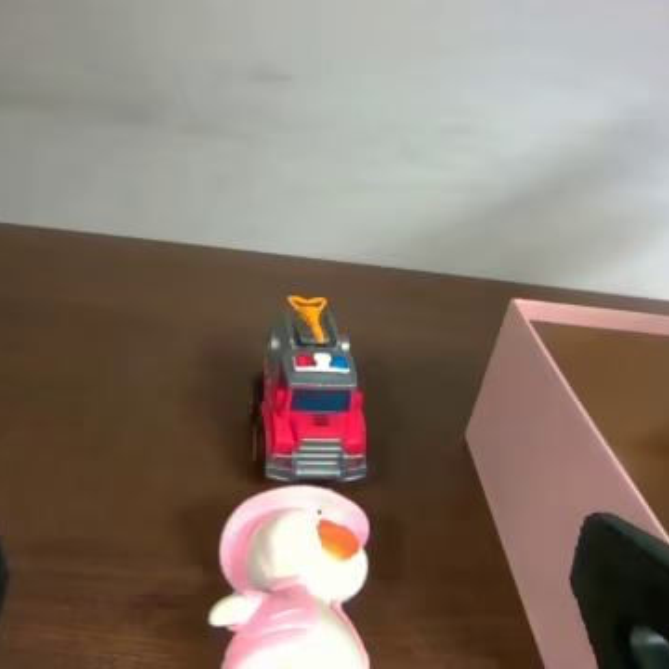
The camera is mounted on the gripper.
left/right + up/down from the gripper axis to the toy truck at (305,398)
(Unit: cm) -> 0.7 centimetres to the right, 9.5 centimetres down
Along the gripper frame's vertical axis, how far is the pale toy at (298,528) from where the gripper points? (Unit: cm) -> 11.1 centimetres down
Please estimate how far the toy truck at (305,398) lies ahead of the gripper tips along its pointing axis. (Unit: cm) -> 19.7 centimetres
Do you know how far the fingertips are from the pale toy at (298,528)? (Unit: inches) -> 6.4 inches
